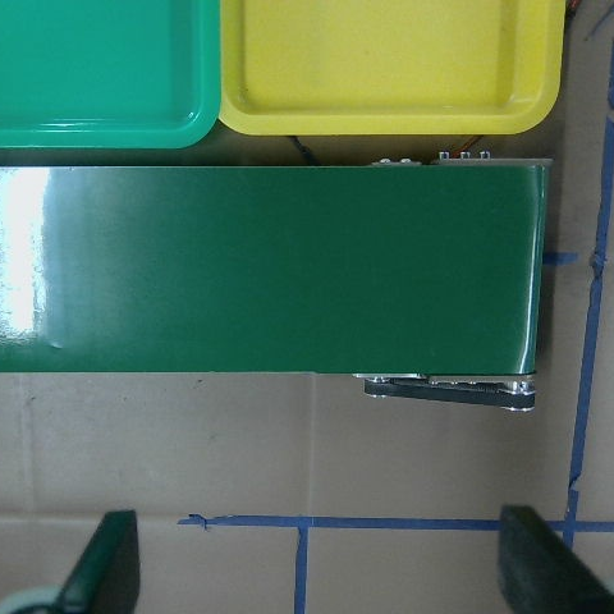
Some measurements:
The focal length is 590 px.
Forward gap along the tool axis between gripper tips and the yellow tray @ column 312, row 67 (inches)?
roughly 12.8 in
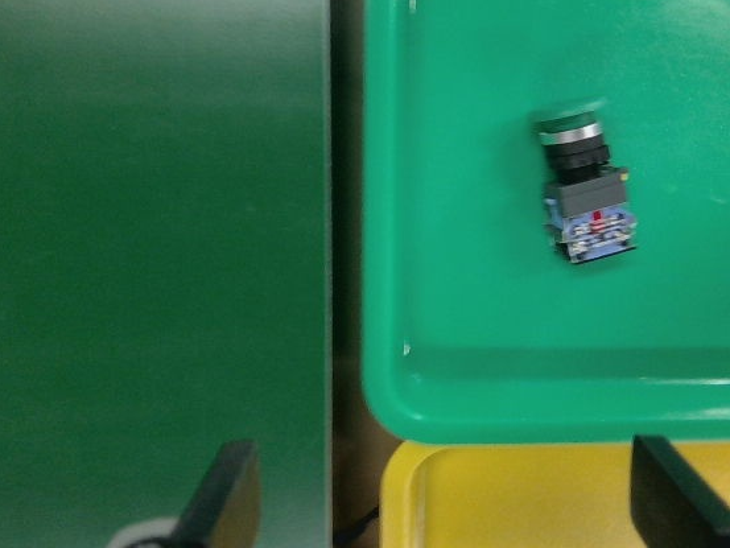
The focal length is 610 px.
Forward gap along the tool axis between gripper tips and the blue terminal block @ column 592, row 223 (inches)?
roughly 5.4 in
